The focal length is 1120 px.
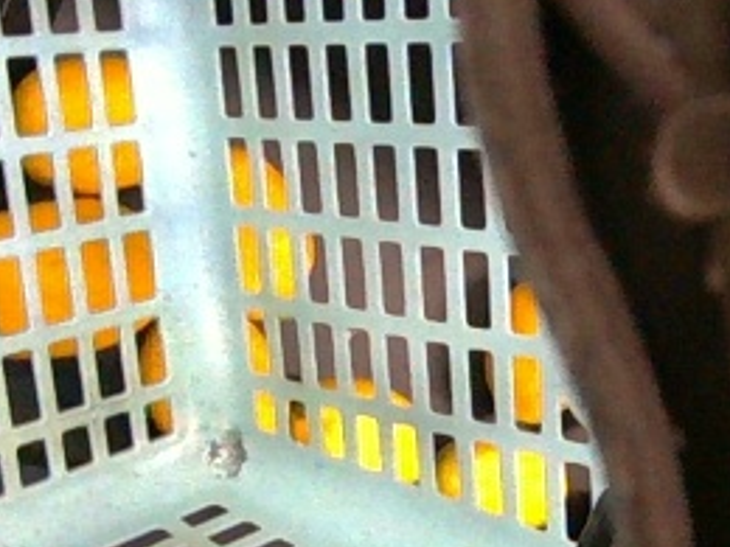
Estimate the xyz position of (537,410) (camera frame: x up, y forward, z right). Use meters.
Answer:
(-0.037, 0.300, 0.047)

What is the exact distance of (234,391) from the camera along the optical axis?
0.375 meters

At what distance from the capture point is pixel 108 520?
0.349m

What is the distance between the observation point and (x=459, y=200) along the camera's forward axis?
29.8cm

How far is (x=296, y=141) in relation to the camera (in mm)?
317

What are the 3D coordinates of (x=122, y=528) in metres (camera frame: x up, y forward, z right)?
(-0.076, 0.349, -0.071)

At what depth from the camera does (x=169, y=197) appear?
1.111ft

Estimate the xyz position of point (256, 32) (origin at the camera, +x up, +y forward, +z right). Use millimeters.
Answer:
(67, 324, -29)

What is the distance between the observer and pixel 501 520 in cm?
30.8

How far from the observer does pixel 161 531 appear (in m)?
0.352

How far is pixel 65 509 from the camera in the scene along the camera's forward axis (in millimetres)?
343

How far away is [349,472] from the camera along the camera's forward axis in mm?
347

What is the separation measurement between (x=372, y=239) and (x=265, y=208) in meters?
0.037
